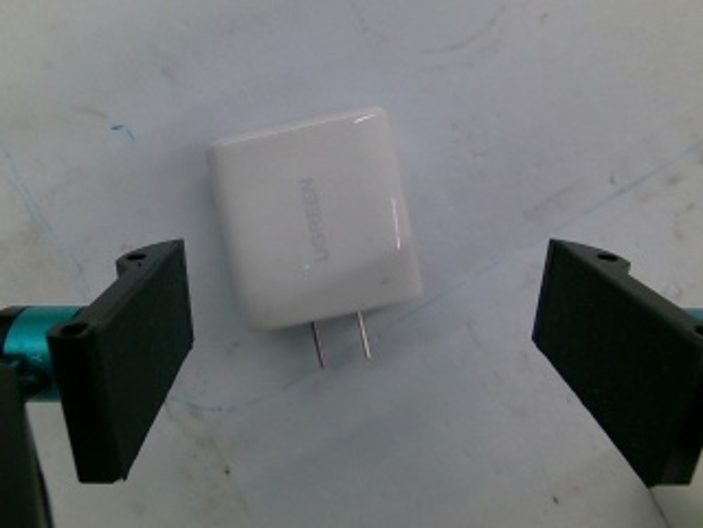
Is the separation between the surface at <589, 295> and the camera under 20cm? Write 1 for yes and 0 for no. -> 1
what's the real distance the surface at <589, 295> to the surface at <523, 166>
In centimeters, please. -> Approximately 6.5cm
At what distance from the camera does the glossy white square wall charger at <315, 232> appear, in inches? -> Approximately 4.5in
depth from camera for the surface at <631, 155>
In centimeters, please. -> Approximately 14.8cm
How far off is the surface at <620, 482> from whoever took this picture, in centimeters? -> Approximately 15.6cm
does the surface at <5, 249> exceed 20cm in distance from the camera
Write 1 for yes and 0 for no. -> 0
